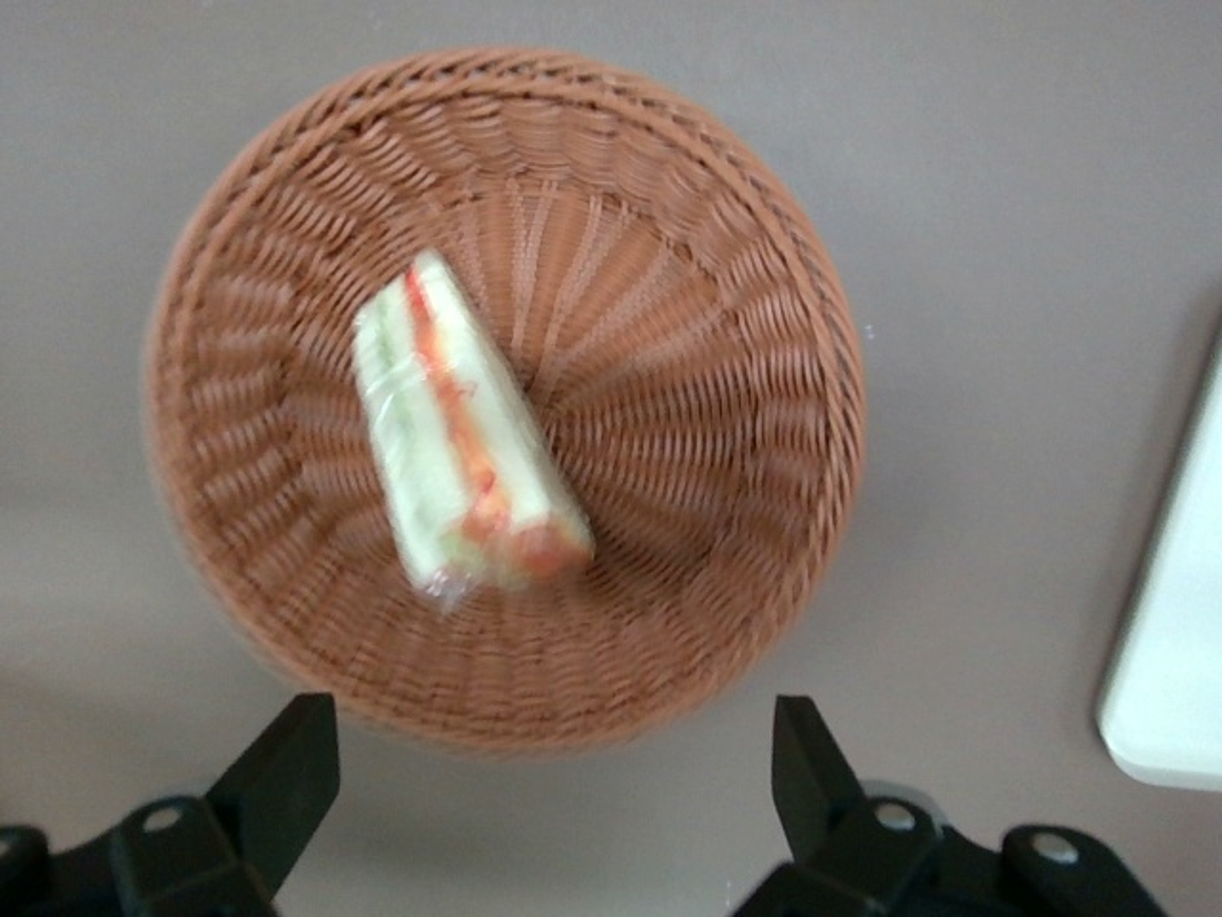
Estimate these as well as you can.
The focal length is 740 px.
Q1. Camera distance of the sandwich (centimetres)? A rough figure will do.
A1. 25 cm

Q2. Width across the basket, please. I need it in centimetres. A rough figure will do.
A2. 29 cm

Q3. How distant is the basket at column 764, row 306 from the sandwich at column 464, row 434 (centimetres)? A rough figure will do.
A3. 14 cm

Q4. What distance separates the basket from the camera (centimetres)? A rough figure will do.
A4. 31 cm

